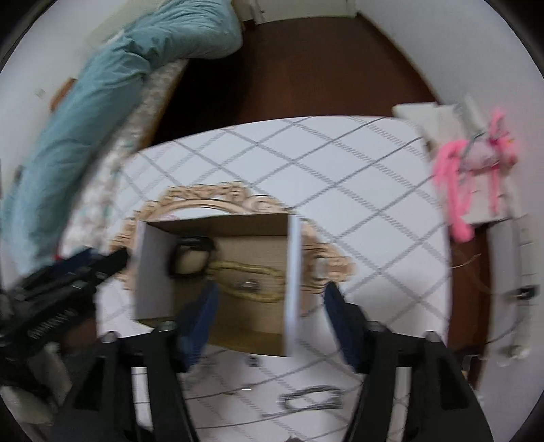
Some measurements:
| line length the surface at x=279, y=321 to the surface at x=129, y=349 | 18 centimeters. |
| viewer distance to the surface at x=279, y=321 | 22 centimeters. |
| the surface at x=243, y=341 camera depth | 18 centimeters. |
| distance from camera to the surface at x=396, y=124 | 24 centimeters. |
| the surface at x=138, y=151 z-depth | 43 centimeters. |
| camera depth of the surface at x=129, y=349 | 6 centimeters. |
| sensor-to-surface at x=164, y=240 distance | 25 centimeters. |
